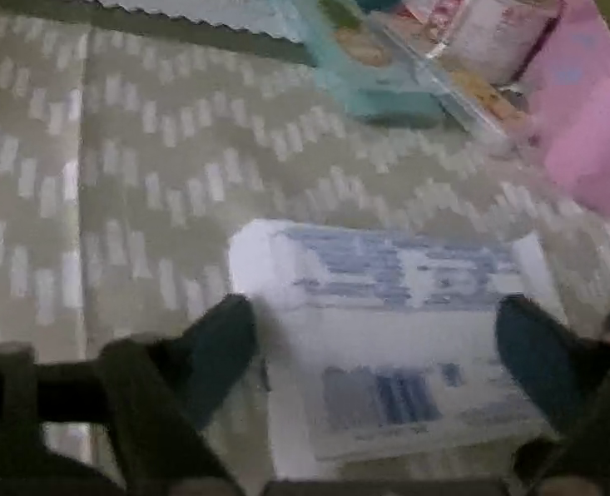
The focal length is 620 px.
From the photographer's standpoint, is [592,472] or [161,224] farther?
[161,224]

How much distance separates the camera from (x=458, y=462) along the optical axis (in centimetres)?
15.3

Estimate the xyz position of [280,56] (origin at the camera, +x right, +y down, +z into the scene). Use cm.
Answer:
(-1.2, -8.1, 25.7)

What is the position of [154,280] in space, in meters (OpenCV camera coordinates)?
(-0.040, 0.009, 0.164)

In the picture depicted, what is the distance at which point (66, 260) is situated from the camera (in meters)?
0.157

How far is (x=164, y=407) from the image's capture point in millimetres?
82

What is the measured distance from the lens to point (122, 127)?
0.638 feet

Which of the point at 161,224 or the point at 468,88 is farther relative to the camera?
the point at 468,88

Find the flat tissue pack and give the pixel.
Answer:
(404, 342)

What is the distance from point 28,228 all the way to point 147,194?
3.9 centimetres

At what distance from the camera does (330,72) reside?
0.834 feet

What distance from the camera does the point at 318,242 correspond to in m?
0.169

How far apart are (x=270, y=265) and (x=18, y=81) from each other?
10.9 centimetres

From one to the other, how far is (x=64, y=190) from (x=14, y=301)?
0.041 m

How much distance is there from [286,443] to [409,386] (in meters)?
0.035

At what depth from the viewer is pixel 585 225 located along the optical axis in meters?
0.260

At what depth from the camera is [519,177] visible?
0.265 metres

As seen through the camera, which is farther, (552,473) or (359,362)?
(359,362)
